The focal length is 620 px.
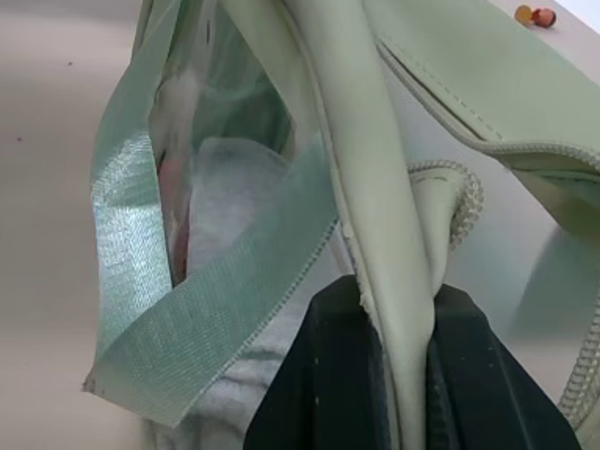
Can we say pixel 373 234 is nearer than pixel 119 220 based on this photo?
Yes

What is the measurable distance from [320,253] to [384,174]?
19 mm

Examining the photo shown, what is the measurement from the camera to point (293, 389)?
68 mm

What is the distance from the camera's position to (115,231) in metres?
0.179

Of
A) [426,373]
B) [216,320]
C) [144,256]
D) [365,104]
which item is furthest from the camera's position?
[144,256]

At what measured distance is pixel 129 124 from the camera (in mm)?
187

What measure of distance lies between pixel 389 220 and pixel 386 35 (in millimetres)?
61

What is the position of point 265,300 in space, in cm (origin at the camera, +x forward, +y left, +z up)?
(10.9, 0.6, -1.3)

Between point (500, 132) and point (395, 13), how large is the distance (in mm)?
41

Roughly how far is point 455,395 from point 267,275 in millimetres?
50

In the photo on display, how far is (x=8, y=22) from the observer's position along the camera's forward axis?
41.1cm

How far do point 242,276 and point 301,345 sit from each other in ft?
0.144

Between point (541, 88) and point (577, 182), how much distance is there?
0.029 m

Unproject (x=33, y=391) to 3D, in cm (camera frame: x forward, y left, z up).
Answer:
(22.3, 9.5, -5.9)

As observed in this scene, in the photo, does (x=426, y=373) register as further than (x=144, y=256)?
No

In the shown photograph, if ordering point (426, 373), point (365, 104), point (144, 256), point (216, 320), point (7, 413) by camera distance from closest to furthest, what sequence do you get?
point (426, 373)
point (365, 104)
point (216, 320)
point (144, 256)
point (7, 413)

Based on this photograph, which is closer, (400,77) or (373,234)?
(373,234)

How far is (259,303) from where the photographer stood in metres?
0.111

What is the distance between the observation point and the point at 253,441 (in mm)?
64

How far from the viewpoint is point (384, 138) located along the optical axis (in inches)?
3.49

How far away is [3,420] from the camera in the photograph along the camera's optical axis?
0.212 meters

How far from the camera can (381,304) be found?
0.074 m

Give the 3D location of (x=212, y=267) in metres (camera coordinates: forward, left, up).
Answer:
(0.122, 0.017, -0.008)
